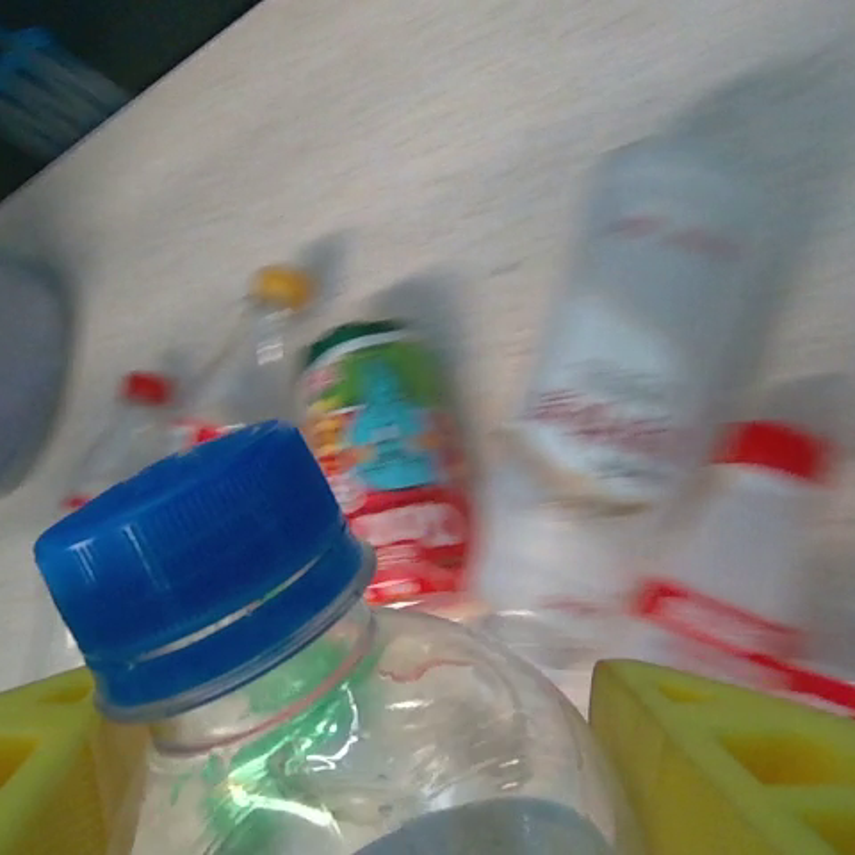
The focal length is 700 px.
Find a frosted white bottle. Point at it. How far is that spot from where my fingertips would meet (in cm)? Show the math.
Where the fingertips would meet: at (376, 693), depth ≈ 9.3 cm
Frosted white bottle: at (645, 337), depth ≈ 22.2 cm
Forward = object depth − fingertip depth = 22.2 − 9.3 = 12.9 cm
Right of the fingertips ≈ 8.8 cm
Down from the fingertips ≈ -6.6 cm
Total distance = √(forward² + right² + down²) = √(12.9² + 8.8² + (-6.6)²) = 17.0 cm
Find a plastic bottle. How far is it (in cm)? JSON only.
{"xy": [317, 720], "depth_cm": 7.0}
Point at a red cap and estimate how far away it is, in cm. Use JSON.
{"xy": [777, 446], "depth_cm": 22.4}
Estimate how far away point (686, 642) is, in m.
0.211
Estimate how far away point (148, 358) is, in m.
0.500
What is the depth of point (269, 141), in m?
0.466
